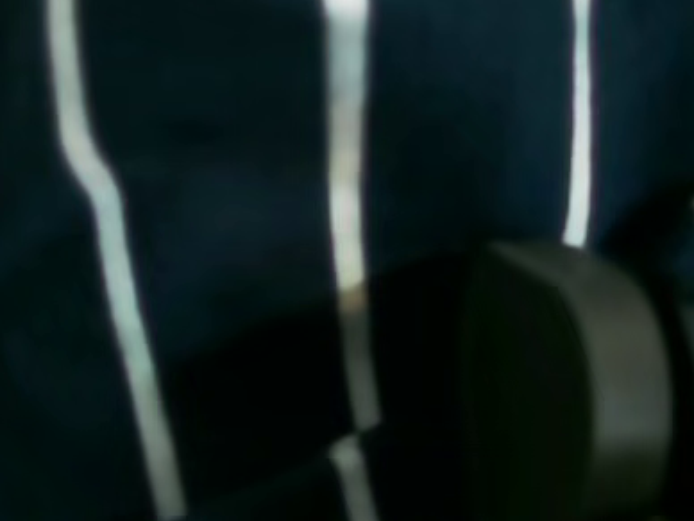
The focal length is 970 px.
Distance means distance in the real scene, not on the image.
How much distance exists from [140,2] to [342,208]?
0.030 meters

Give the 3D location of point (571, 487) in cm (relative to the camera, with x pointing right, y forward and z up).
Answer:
(1.8, 8.1, -1.9)

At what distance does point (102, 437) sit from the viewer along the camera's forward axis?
10.6 cm

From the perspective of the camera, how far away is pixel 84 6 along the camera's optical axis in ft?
0.333

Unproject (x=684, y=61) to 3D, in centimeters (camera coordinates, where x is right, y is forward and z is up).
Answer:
(4.1, 12.8, 2.4)

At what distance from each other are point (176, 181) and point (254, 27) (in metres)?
0.018

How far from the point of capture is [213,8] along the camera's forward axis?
0.336 ft

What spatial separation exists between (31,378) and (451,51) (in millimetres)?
59

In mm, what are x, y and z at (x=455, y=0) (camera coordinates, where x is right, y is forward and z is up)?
(12, 116, 29)

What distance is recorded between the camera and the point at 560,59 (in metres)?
0.122

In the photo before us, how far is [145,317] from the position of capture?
10.4cm

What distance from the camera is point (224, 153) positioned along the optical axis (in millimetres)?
104

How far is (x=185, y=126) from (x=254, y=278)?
0.018m

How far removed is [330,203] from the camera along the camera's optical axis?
0.106 meters

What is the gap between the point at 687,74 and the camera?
12.8cm

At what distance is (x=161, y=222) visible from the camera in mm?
103
